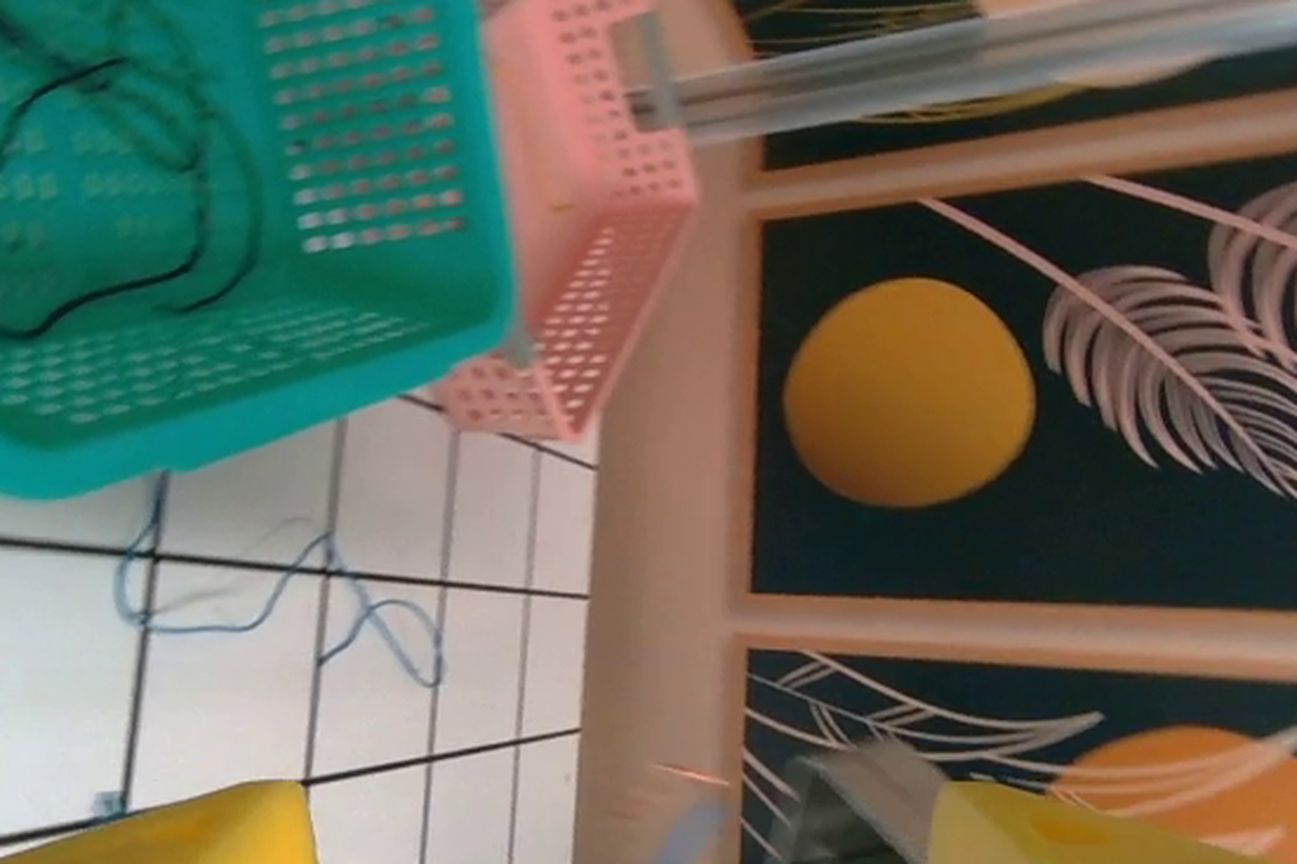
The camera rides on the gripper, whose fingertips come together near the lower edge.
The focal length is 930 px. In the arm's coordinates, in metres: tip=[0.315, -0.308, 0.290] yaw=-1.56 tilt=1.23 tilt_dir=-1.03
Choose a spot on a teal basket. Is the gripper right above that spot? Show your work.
Teal basket: pixel (180, 191)
Going straight down, the gripper lands: left of the image
Offset right in the image ≈ 0.184 m
Offset up in the image ≈ 0.164 m
Image right, in the arm's axes = (cos(yaw), sin(yaw)) = (cos(-1.56), sin(-1.56)) = (0.011, -1.000)
Image up, in the arm's axes = (-sin(yaw), cos(yaw)) = (1.000, 0.011)
Move = offset right * image right + offset up * image up = 0.184 * (0.011, -1.000) + 0.164 * (1.000, 0.011) = (0.166, -0.182) m
New position = tip + move = (0.315, -0.308) + (0.166, -0.182) = (0.481, -0.490) m
Length of the move = sqrt(0.166^2 + (-0.182)^2) = 0.246 m
Lined up (within 0.02 m)? 0.246 >= 0.02, so no
